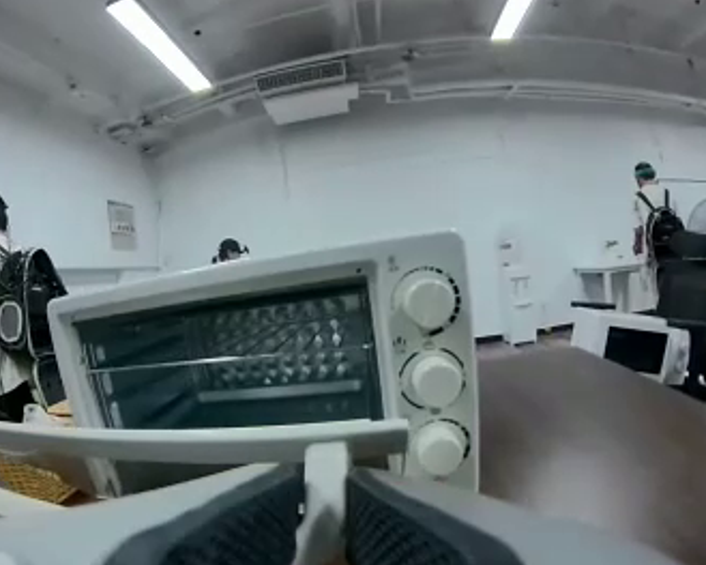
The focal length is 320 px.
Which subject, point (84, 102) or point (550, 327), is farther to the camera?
point (550, 327)

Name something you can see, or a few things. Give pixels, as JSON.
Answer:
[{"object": "oven", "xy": [256, 340]}]

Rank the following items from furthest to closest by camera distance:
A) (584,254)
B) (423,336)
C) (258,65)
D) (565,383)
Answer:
(584,254) > (258,65) > (565,383) > (423,336)

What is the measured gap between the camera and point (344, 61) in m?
2.85

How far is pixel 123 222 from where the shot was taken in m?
3.15

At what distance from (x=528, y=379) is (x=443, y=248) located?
49.6 centimetres

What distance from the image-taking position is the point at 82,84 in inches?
83.31

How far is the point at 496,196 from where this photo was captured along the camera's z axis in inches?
141.41

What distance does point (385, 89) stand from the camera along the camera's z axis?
325.9 centimetres

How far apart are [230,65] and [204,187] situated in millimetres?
1491

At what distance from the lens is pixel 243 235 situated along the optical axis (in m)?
3.78

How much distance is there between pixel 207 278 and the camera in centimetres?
25.6

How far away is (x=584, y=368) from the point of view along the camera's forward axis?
588 mm

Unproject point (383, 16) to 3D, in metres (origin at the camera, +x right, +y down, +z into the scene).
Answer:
(0.348, -2.709, 2.843)

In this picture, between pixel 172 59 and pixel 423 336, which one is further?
pixel 172 59

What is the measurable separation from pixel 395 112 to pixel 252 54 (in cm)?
172.1

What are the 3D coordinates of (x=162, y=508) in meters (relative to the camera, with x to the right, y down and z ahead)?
(-0.047, 0.056, 0.061)

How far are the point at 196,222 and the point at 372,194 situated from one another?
220.6 cm
